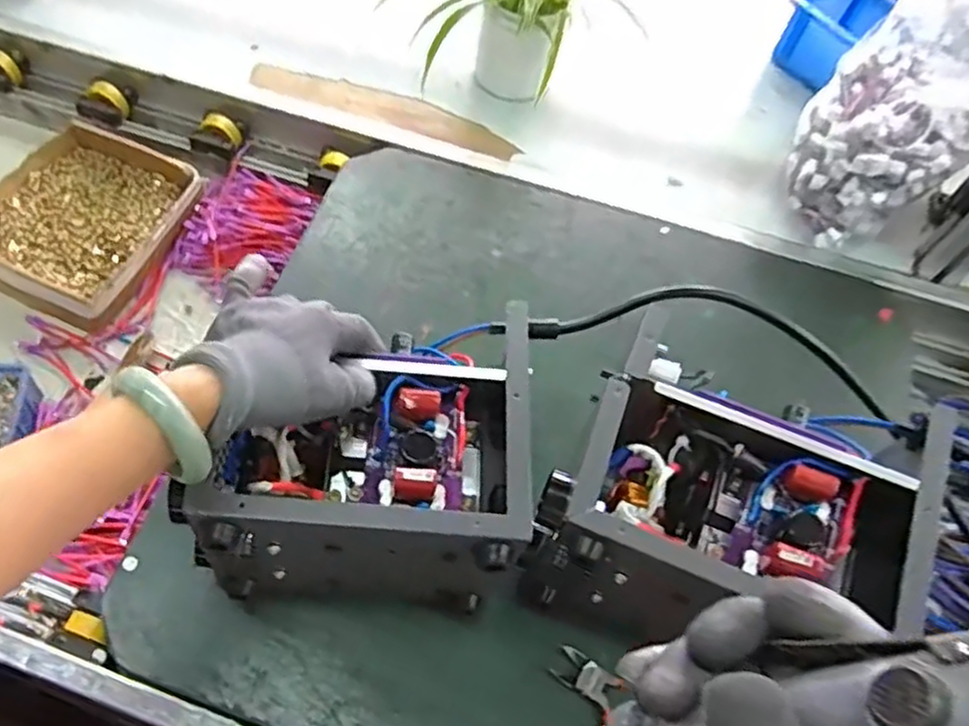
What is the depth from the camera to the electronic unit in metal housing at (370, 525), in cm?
50.1
